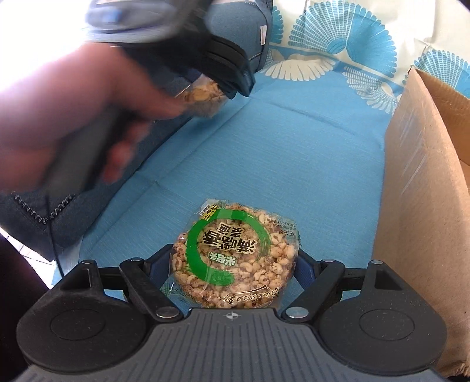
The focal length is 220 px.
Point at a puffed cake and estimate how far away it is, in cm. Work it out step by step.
Position in the image: (235, 254)
Endpoints: (174, 243), (292, 273)
Span in the image = √((292 − 174)² + (273 − 243)²) = 122 px
Actual span ≈ 6.7 cm
Depth = focal length × actual span / span in the image = 220 × 6.7 / 122 = 12.1 cm
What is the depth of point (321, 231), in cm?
20.0
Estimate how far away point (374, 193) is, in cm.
22.2
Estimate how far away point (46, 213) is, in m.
0.166
